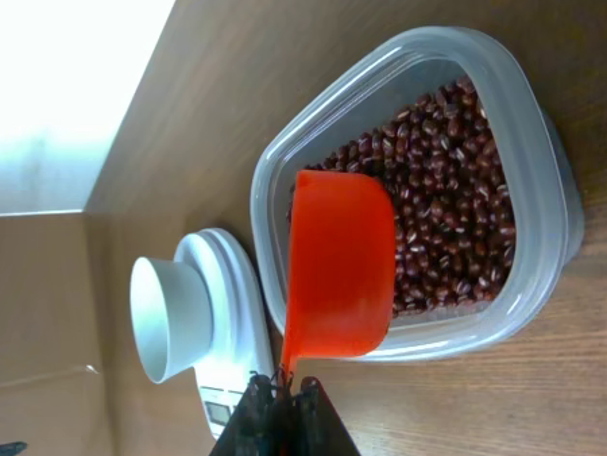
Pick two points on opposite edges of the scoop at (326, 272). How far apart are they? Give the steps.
Actual span ≈ 2.4 cm
Opposite edges: (290, 270), (393, 277)
Span in the image = √((393 − 290)² + (277 − 270)²) = 103 px
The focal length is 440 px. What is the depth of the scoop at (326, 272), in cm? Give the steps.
Distance = focal length × actual span ÷ span in the image = 440 × 2.4 ÷ 103 = 10.3 cm
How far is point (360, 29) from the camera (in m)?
0.279
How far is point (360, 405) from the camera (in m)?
0.303
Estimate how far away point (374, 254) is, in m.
0.099
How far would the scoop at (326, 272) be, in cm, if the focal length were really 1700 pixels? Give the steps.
Distance = focal length × actual span ÷ span in the image = 1700 × 2.4 ÷ 103 = 39.6 cm
